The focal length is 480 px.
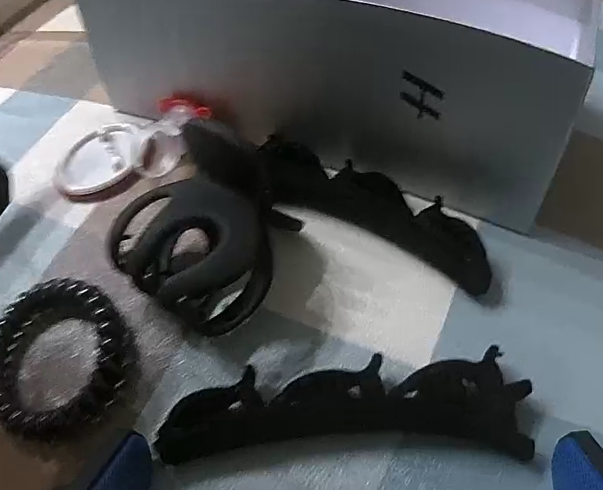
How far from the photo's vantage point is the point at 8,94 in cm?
23.8

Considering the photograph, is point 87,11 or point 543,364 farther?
point 87,11

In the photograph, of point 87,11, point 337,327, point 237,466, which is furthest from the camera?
point 87,11

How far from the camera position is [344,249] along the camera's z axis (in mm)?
146

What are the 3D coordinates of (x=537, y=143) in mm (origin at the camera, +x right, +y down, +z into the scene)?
(63, -29, 118)

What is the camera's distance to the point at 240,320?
0.405 ft

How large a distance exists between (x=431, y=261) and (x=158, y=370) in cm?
8.5

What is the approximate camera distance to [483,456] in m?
0.10

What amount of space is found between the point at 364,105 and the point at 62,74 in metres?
0.19

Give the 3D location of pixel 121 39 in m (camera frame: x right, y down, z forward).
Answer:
(-0.071, -0.080, 0.165)

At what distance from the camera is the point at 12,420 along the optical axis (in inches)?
4.43

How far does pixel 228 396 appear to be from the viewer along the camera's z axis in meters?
0.12

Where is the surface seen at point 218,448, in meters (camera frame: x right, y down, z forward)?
(-0.021, 0.049, 0.110)

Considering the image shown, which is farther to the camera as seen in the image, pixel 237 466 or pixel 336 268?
pixel 336 268

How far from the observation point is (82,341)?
13.5 cm

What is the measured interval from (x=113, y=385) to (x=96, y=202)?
77 millimetres

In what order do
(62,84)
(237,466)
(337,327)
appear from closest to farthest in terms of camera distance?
(237,466) → (337,327) → (62,84)

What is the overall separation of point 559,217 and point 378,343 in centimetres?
8.0

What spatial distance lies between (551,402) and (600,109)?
5.86 inches

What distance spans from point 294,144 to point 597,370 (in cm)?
11.9

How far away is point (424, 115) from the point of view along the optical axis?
0.430 ft

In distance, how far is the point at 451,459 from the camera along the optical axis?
0.10 metres

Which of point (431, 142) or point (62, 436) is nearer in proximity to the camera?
point (62, 436)
